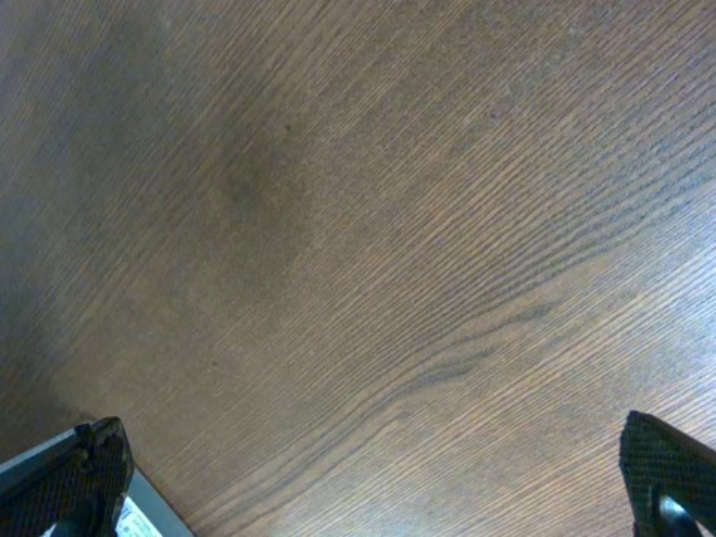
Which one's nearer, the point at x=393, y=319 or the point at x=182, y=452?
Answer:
The point at x=393, y=319
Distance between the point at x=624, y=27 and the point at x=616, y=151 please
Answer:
53 millimetres
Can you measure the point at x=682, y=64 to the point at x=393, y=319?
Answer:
177 millimetres
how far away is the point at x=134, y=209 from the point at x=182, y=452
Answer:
163 millimetres
